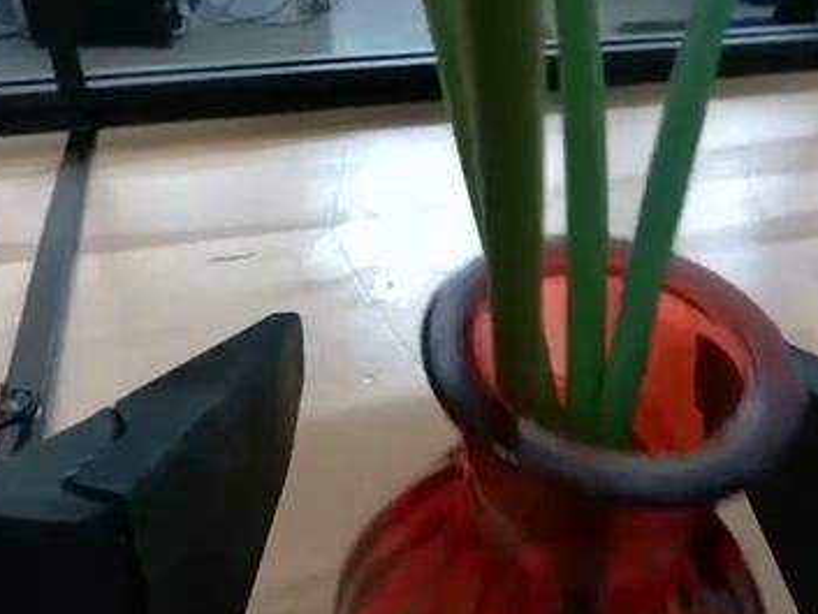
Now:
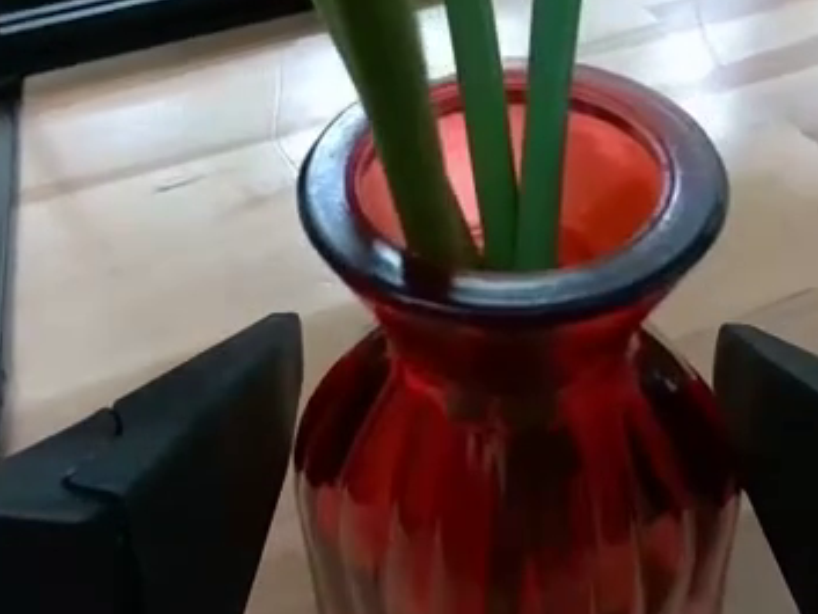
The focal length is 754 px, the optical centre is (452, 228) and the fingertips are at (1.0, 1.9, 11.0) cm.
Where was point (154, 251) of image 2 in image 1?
[203, 320]
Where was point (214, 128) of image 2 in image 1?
[272, 207]
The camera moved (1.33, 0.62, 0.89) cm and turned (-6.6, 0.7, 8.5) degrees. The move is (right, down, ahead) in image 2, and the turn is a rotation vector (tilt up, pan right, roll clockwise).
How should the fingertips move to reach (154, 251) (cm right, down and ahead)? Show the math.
In image 1: (203, 320)
Lens distortion: small
With the camera's turn undone = (203, 320) rotated by (6.6, -0.7, -8.5) degrees = (205, 269)
Shift in x = 205 − 154 = 51 px
Pixels from centre = 205 − 452 = -247 px
Depth = (focal length × move right − pixels from centre × move ahead) / shift = (754 × 1.33 − (-247) × 0.89) / 51 = (1002.82 − (-219.83)) / 51 = 1222.65 / 51 = 24.0 cm
Right of the camera = (x − centre x) × depth / focal length = (154 − 452) × 24.0 / 754 = -9.5 cm
Down from the camera = (y − centre y) × depth / focal length = (251 − 228) × 24.0 / 754 = 0.7 cm
From the fingertips = (right, down, depth) − fingertips = (-9.5, 0.7, 24.0) − (1.0, 1.9, 11.0) = (-10.5, -1.2, 13.0) cm
Between the fingers? no
